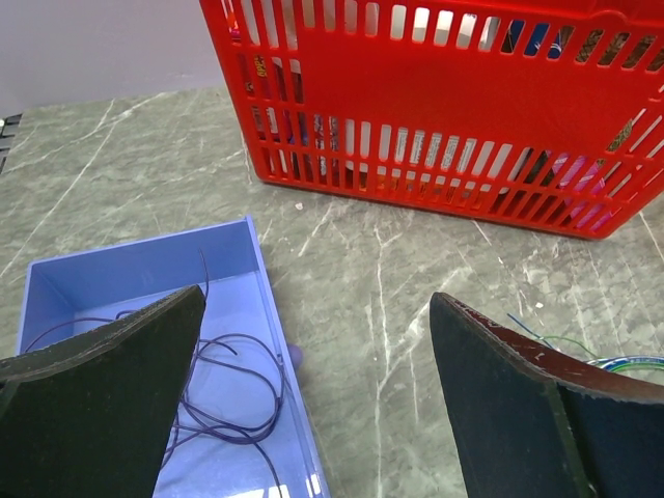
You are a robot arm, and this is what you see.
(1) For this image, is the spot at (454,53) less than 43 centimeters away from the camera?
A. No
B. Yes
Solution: B.
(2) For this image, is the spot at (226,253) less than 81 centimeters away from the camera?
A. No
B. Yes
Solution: B.
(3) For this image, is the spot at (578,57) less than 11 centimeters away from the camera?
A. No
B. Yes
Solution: A.
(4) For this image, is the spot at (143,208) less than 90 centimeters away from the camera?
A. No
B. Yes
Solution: B.
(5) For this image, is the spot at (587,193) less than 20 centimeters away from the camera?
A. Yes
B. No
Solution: B.
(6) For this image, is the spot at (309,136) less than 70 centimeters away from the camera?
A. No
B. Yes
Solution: B.
